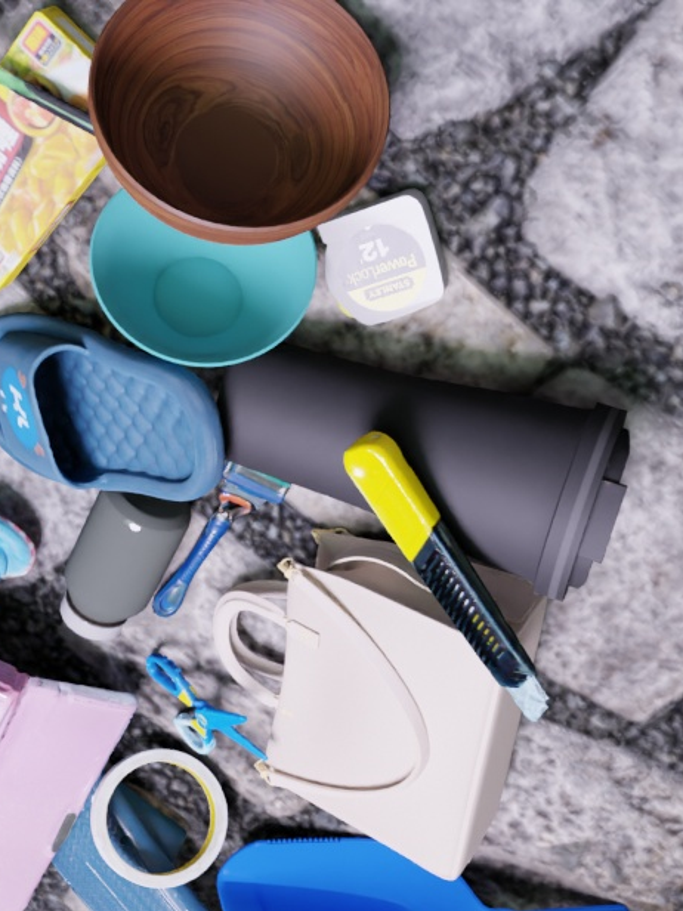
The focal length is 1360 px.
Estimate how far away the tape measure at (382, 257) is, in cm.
73.2
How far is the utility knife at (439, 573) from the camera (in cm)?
70.4
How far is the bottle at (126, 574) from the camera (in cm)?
85.7
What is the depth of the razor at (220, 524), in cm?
85.6
